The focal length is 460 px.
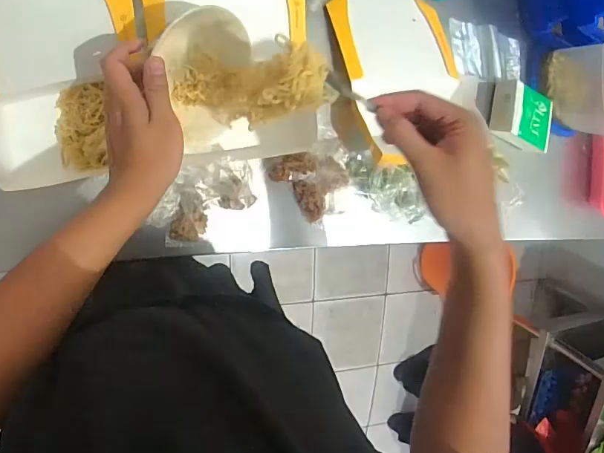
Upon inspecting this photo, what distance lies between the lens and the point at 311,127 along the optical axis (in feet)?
1.999

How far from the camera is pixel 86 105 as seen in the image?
0.517 metres

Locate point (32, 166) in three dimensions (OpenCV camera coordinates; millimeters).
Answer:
(-339, -89, 514)

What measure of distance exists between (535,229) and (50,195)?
0.997m

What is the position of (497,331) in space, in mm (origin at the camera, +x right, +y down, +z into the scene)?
(179, 82, 374)

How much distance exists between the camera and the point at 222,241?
0.638 metres

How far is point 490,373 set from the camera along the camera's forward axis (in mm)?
378

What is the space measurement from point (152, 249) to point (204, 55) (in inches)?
10.95

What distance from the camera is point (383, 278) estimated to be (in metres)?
1.710

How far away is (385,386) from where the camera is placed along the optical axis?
6.066 feet

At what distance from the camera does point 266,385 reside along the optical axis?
307mm

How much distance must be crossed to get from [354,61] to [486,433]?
1.611 ft

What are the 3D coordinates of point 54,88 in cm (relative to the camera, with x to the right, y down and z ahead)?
(-30.4, -19.3, 51.3)

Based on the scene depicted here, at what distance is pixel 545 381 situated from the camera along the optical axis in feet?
4.374

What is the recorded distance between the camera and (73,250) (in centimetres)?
36.9
